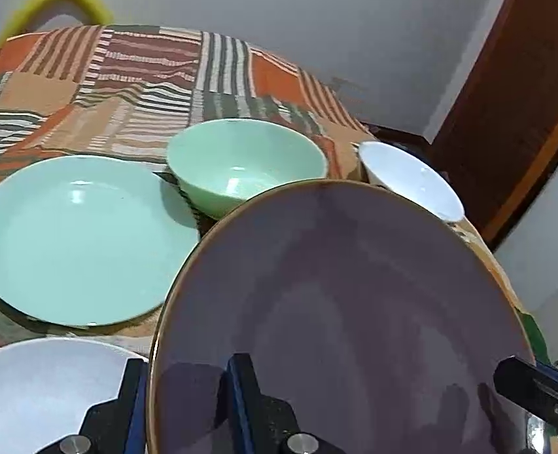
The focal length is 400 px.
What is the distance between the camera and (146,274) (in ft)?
0.94

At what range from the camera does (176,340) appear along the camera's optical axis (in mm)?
111

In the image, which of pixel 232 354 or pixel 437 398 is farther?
pixel 437 398

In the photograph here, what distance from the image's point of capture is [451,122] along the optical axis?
220.4 cm

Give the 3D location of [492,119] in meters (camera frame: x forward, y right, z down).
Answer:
(1.936, 1.198, -0.597)

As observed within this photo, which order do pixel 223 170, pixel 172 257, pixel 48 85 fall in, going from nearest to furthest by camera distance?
pixel 172 257, pixel 223 170, pixel 48 85

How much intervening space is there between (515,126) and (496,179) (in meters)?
0.30

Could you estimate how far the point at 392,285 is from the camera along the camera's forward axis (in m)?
0.18

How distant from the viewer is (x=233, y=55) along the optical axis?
74.5 cm

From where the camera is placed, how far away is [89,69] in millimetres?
608

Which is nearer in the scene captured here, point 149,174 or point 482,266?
point 482,266

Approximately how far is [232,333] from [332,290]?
52 millimetres

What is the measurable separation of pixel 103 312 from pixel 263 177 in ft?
0.71

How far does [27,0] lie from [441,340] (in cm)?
153.5

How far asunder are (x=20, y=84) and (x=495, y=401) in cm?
68.9

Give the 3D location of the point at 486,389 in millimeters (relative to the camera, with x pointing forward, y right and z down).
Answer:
(166, 105, 73)

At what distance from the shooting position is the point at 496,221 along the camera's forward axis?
1.37 meters

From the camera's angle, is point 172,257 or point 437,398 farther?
point 172,257

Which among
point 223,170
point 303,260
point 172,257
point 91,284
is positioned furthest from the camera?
point 223,170

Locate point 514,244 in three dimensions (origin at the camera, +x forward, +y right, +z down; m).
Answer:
(1.342, 0.906, 0.040)

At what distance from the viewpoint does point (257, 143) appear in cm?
40.5

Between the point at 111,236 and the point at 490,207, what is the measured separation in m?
2.09

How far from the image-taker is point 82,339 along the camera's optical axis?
22.0cm
